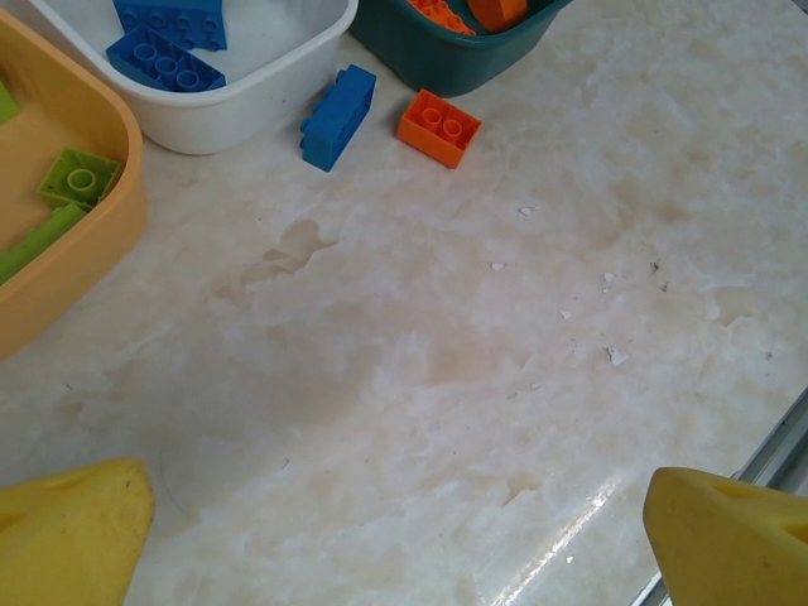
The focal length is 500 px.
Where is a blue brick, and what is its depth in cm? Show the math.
Pixel: (344, 107)
Opposite edges: (306, 161), (365, 71)
Apparent size = √((365 - 306)² + (161 - 71)²) = 108 px
Actual size ≈ 7.0 cm
Distance from the camera = focal length × actual size / apparent size = 500 × 7.0 / 108 = 32.4 cm
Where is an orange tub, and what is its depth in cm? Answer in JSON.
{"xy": [68, 110], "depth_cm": 27.2}
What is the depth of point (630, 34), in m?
0.44
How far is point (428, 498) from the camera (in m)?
0.27
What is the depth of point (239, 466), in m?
0.25
